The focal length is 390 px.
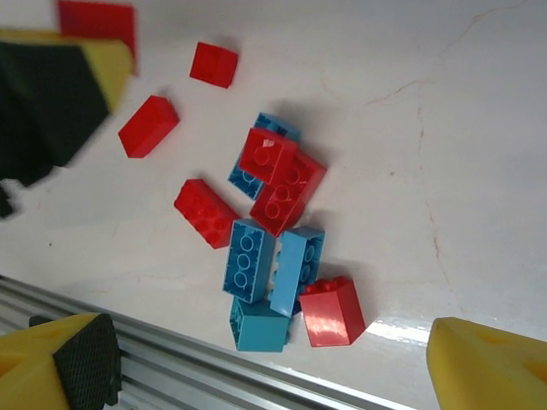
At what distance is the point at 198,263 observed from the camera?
14.96 inches

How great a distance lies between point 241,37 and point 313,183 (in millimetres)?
148

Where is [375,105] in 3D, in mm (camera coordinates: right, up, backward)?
(73, 71, -277)

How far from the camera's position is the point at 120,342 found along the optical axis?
46.0 centimetres

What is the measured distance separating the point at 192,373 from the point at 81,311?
0.648 feet

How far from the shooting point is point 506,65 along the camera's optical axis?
0.766 feet

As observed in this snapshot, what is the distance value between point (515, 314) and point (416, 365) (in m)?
0.075

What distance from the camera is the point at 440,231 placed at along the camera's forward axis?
0.261 m

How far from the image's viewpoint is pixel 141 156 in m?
0.401

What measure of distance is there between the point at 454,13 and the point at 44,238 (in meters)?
0.552

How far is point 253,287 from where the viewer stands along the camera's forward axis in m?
0.317

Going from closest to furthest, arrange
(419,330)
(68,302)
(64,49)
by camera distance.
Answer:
(64,49)
(419,330)
(68,302)

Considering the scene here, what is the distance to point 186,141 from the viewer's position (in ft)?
1.237

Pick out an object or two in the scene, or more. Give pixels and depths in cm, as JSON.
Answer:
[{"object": "loose legos", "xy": [272, 224], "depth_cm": 30.7}]

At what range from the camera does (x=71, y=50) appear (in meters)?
0.171

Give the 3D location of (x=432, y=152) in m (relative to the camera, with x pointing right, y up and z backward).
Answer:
(0.106, 0.035, -0.259)

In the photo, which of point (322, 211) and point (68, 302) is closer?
point (322, 211)

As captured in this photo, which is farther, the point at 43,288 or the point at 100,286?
the point at 43,288
